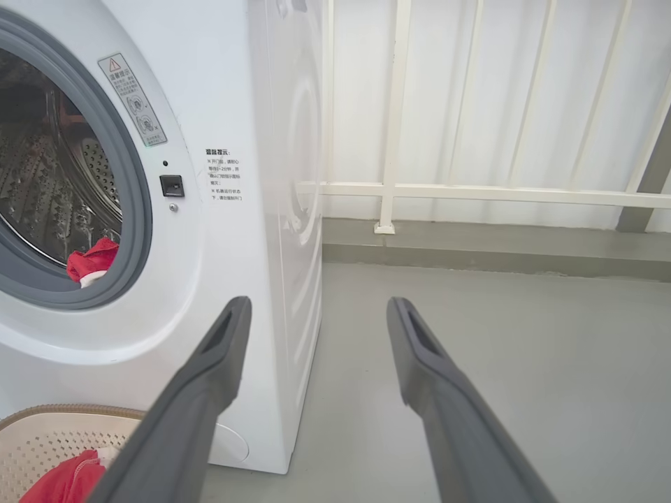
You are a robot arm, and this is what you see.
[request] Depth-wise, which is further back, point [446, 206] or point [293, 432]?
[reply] point [446, 206]
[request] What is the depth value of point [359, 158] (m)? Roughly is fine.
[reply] 1.12 m
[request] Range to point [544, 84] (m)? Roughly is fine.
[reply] 1.03 m
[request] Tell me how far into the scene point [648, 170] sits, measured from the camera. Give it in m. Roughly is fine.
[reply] 1.12 m
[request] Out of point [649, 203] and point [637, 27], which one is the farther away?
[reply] point [649, 203]
